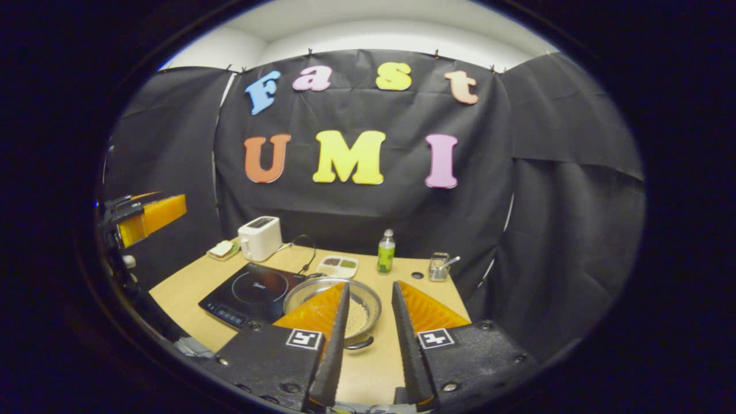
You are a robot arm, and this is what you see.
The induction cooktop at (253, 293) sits 42.1cm from the camera.
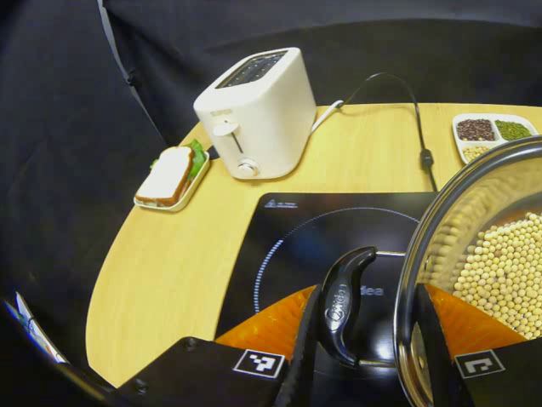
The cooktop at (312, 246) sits 26.3cm from the camera.
